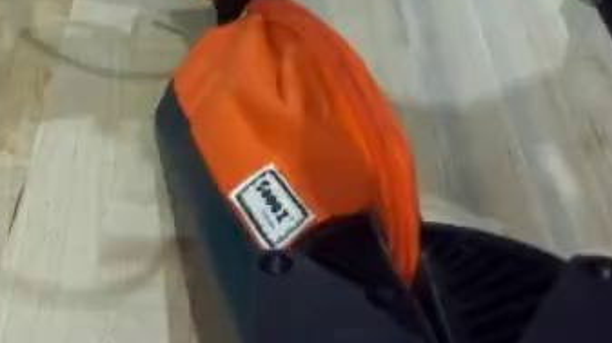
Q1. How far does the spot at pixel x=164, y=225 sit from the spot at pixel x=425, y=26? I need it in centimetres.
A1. Approximately 23.5 centimetres

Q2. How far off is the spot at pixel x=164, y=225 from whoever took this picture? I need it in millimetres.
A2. Approximately 363 millimetres

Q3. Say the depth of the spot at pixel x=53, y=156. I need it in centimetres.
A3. Approximately 37.1 centimetres

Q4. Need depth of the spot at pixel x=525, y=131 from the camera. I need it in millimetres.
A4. Approximately 439 millimetres

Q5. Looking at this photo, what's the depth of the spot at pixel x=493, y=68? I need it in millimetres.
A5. Approximately 462 millimetres

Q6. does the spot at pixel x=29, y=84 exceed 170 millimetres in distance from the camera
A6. Yes

